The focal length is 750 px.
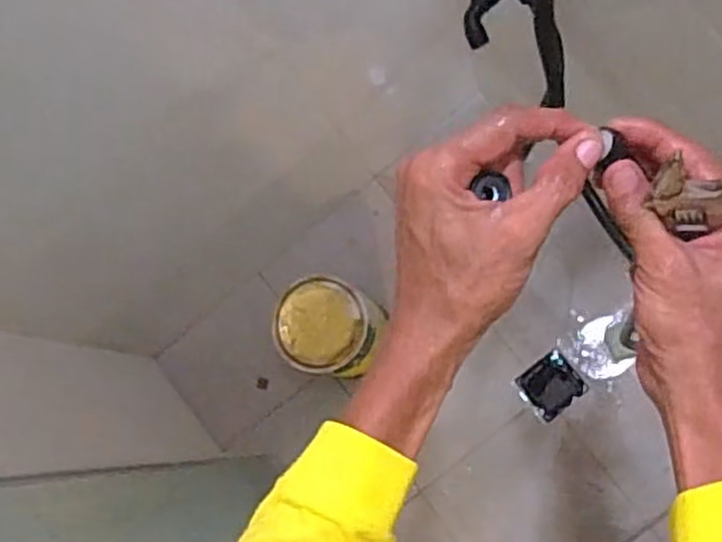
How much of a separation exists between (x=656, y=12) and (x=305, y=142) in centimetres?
68.1

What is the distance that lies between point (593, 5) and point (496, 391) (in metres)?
0.744

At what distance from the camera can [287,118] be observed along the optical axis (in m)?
1.185

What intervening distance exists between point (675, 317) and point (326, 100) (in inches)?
34.99

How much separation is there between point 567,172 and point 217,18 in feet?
2.253

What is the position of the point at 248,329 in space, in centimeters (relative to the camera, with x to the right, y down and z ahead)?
(-19.4, 11.4, 141.8)

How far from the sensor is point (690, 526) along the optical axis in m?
0.360

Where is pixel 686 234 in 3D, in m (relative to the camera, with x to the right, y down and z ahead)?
(0.182, -0.020, 0.400)

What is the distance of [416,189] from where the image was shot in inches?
15.47

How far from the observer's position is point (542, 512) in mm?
1268

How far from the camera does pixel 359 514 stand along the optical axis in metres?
0.385

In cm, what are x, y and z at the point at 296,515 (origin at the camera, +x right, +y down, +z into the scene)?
(-3.1, 12.8, 39.0)

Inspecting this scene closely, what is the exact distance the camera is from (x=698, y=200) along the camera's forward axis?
372 millimetres

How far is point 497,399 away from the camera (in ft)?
4.343

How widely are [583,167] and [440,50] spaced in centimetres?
94.0

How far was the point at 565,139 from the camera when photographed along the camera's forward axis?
39.5 centimetres

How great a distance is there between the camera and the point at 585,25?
2.635ft
